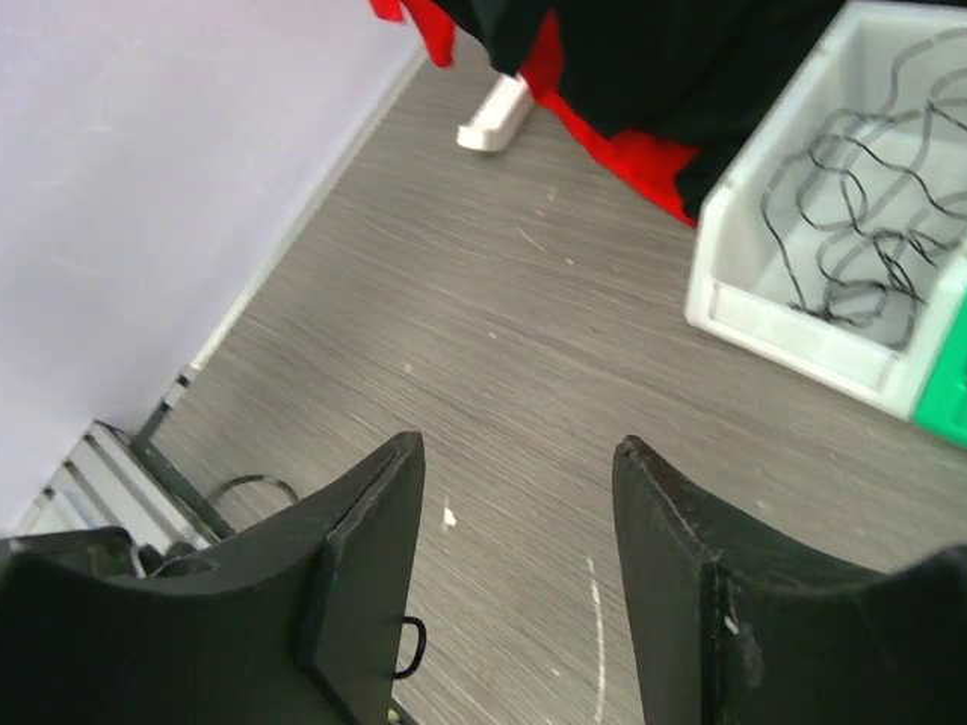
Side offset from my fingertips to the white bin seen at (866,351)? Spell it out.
right by sixteen centimetres
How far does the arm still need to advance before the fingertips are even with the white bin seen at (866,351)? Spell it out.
eleven centimetres
